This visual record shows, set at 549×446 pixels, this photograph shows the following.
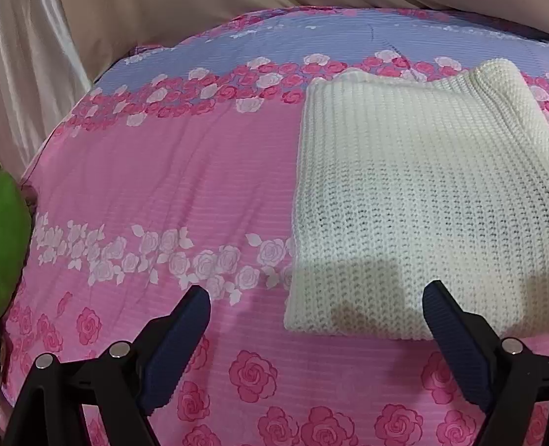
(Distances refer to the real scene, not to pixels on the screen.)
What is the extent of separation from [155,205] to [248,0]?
1.696 feet

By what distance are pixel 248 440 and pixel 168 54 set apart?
65.3 cm

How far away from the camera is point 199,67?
0.478 metres

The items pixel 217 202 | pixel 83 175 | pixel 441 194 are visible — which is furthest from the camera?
pixel 83 175

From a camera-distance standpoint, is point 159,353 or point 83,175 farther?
point 83,175

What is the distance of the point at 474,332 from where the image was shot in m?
0.073

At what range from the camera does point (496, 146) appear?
0.634ft

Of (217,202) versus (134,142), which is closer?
(217,202)

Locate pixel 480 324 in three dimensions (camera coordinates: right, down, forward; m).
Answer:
(0.062, 0.033, 0.075)

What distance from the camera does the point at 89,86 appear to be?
554 millimetres

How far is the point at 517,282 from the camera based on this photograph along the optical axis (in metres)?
0.154

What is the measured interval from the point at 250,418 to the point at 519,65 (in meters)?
0.583

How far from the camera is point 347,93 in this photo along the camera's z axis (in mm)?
266

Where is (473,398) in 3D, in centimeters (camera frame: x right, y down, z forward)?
(5.4, 5.1, 6.2)

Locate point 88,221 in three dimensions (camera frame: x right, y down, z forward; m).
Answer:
(-0.242, 0.001, 0.343)

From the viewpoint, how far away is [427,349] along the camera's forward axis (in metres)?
0.191

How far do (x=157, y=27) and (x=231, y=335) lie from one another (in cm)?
69.7

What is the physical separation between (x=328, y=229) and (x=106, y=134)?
423 mm

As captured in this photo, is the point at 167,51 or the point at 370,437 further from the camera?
the point at 167,51

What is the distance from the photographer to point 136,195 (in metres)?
0.340

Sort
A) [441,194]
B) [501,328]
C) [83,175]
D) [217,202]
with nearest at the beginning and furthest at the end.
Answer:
1. [501,328]
2. [441,194]
3. [217,202]
4. [83,175]

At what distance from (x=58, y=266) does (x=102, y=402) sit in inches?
13.81

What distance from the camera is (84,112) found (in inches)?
20.25
